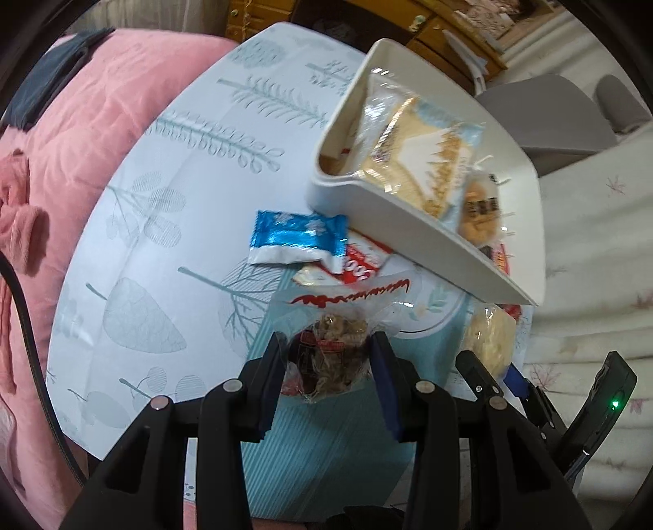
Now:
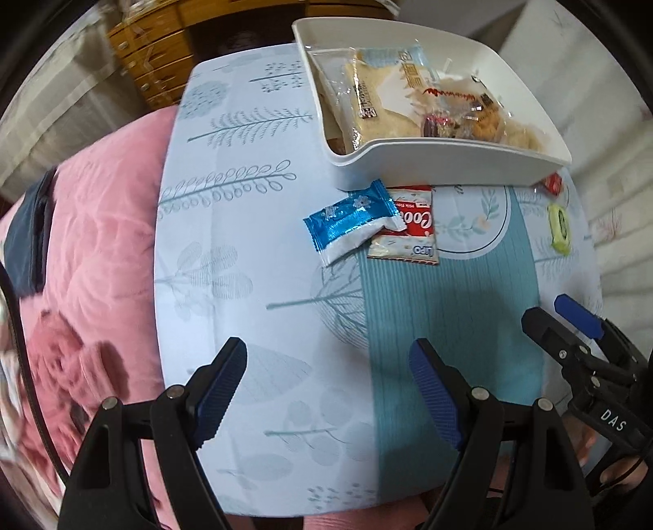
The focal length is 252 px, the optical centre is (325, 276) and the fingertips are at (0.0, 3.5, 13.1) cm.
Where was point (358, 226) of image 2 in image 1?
[298, 246]
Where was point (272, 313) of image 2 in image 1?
[181, 277]
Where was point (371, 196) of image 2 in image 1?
[328, 226]
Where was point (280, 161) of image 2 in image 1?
[275, 147]
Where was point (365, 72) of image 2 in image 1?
[409, 119]
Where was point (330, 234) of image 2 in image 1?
[270, 238]
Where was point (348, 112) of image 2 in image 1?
[366, 145]
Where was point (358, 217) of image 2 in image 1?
[303, 237]
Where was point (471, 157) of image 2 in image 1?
[446, 248]
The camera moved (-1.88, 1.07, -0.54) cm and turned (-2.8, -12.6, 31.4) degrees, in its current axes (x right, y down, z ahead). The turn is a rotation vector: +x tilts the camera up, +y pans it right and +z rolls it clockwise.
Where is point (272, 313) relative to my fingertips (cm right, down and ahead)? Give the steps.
Match in image 1: (181, 277)
Lens distortion: too large to triangulate
Estimated depth ≈ 21.6 cm
Right of the camera = (x - centre x) * depth / focal length = (272 - 325) * 21.6 / 252 = -4.5 cm
Down from the camera = (y - centre y) * depth / focal length = (313 - 276) * 21.6 / 252 = 3.2 cm
Offset = (right, down, depth) - fingertips = (-4.5, 3.2, 21.6) - (0.0, 3.5, 13.1) = (-4.5, -0.3, 8.5) cm
Between the fingers? no
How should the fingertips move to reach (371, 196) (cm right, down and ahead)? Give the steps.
Match in image 1: (328, 226)
Lens distortion: too large to triangulate
Estimated depth ≈ 20.5 cm
Right of the camera ≈ 4.0 cm
Down from the camera ≈ -6.9 cm
Offset = (right, down, depth) - fingertips = (4.0, -6.9, 20.5) - (0.0, 3.5, 13.1) = (4.0, -10.4, 7.4) cm
Between the fingers? no
